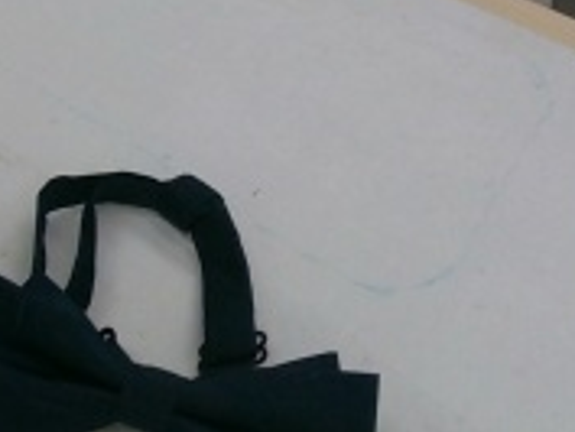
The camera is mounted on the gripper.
Checking: how far is pixel 8,329 from my camera right now? Around 196 millimeters
distance camera pixel 388,365 Around 233 millimeters
Estimate the distance between the camera and pixel 160,381. Around 192 millimeters
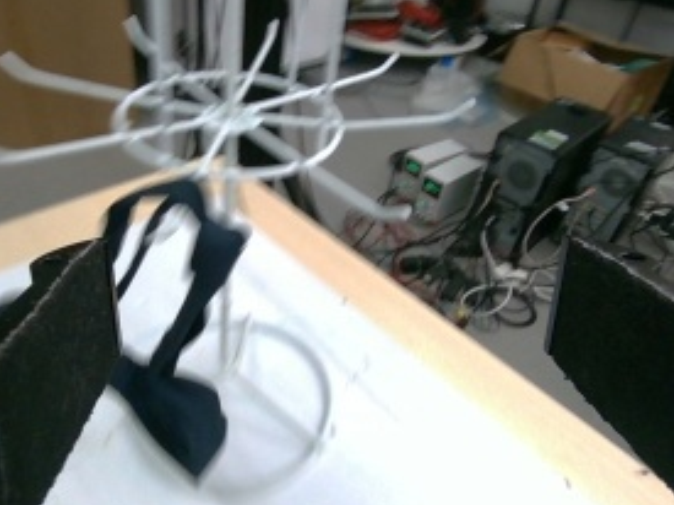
Checking: how far is pixel 596,89 from my camera right now? Around 2197 millimeters
distance camera pixel 432,126 Around 2319 millimeters
Estimate the distance between the camera and pixel 87,109. Around 1785 millimeters
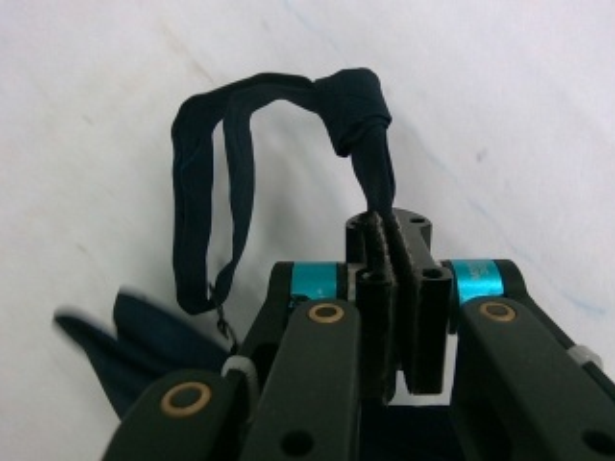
Checking: how far is the strap near 218,164 from my camera right now? Around 134 millimeters
distance camera pixel 223,216 Around 134 millimeters
Estimate the distance between the camera and pixel 564,169. Around 129 millimeters
